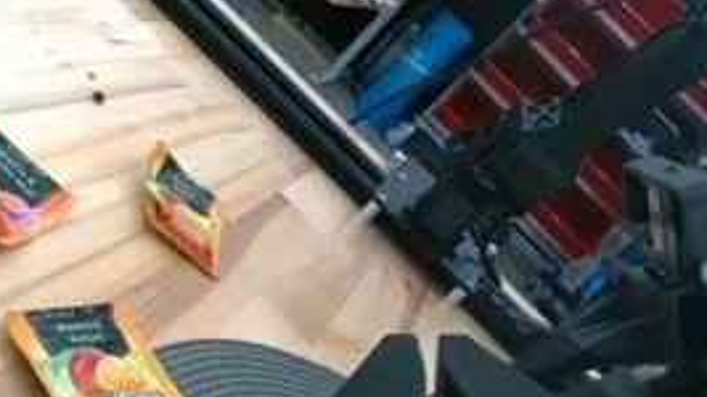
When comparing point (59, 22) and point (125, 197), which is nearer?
point (125, 197)

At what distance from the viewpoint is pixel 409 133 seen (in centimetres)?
485.6

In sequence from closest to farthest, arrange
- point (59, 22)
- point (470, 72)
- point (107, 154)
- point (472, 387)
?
1. point (472, 387)
2. point (107, 154)
3. point (59, 22)
4. point (470, 72)

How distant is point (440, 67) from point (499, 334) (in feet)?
13.579

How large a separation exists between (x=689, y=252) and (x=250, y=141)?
0.403 metres

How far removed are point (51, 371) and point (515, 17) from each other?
15.373 feet

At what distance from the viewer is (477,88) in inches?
187.40

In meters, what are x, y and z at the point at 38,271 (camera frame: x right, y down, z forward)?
(-0.141, 0.033, 0.382)

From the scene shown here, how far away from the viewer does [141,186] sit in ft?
1.675

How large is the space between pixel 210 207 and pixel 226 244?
0.027 metres

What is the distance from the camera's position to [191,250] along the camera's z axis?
0.487 meters

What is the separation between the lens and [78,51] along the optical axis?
58.4cm

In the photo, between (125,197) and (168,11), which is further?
(168,11)

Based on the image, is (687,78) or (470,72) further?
(470,72)

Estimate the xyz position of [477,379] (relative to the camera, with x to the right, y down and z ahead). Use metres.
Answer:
(0.013, 0.019, 0.089)

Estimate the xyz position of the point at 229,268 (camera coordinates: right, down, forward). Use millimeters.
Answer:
(-74, 42, 511)

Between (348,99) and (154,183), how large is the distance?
172.86 inches

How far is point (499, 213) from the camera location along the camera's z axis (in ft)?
2.516

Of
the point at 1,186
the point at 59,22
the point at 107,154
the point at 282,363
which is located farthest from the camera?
the point at 59,22

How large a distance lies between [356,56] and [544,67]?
1.058 meters

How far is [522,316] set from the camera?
0.792 metres

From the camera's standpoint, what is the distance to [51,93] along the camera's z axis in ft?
1.679

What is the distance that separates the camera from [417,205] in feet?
2.550
